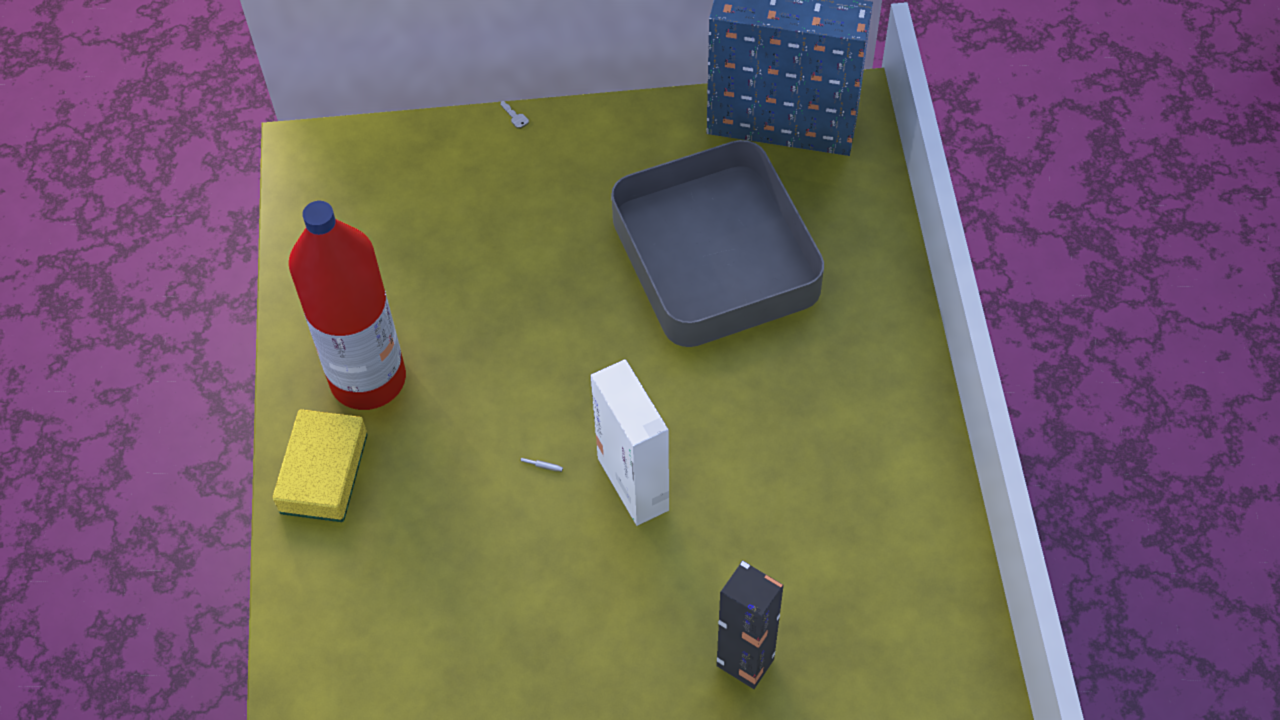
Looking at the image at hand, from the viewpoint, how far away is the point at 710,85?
6.636ft

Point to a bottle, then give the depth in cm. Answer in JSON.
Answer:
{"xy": [347, 310], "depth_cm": 173.5}

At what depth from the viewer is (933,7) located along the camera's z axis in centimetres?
324.9

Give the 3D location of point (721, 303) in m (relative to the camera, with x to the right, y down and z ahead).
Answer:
(0.095, -0.066, 1.966)

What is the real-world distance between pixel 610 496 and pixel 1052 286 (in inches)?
52.20

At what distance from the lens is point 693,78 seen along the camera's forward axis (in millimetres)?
2323

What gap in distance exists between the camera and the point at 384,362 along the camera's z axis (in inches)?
72.64

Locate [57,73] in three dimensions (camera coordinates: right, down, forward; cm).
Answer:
(-110.2, -54.2, 320.5)

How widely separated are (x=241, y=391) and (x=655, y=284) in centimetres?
109.7

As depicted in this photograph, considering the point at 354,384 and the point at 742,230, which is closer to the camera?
the point at 354,384

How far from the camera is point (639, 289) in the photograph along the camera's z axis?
1982 mm

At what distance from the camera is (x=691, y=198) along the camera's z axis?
2.046 m

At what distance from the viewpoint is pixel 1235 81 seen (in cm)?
313.7

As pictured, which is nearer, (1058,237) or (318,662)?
(318,662)

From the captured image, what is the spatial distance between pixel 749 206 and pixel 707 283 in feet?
0.404

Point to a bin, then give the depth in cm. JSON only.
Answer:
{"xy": [716, 243], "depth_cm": 201.1}

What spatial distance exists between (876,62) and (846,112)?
1213 mm

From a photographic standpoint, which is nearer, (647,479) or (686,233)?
(647,479)

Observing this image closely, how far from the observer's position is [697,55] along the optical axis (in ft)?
7.493
